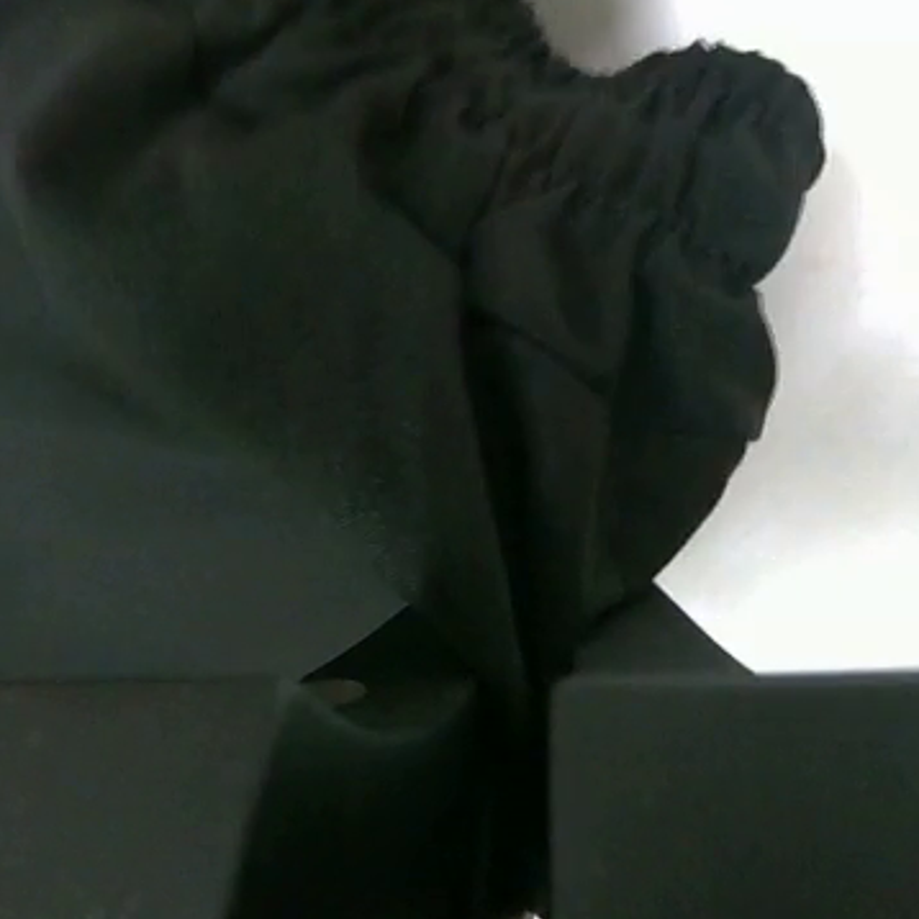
1. How far is the gathered elastic waistband at 643,175 laterally from where the fingertips are?
right by 1.2cm
2. Question for the scene: gripper goes 1cm ahead in its facing direction — is the gathered elastic waistband at 643,175 still beyond it? Yes or no?
yes
